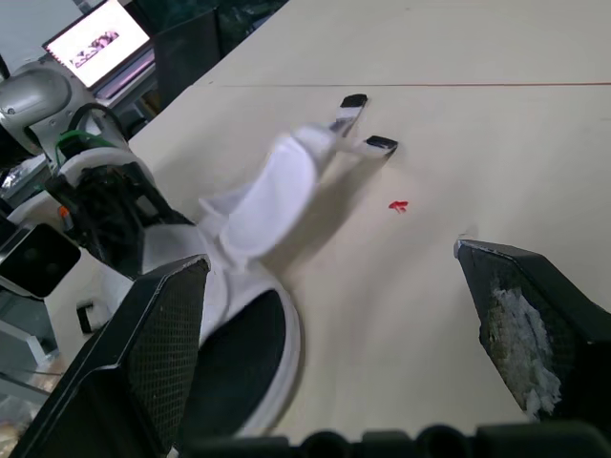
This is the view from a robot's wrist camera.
Question: What's the depth to the surface at (153, 406)? Answer in a sentence.
Answer: The depth is 0.065 metres.

Question: Give me the range from the camera to the surface at (231, 365). Answer in a sentence.
Answer: I'd say 0.205 metres.

Question: From the camera's point of view, which is nearer: the surface at (531, 298) or the surface at (359, 265)? Answer in a sentence.
Answer: It looks like the surface at (531, 298) is nearer.

